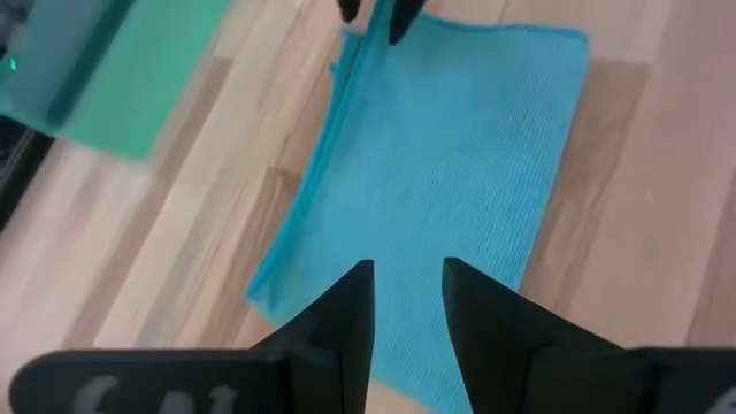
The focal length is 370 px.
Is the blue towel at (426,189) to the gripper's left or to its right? Right
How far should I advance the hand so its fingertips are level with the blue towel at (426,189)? Roughly 120 mm
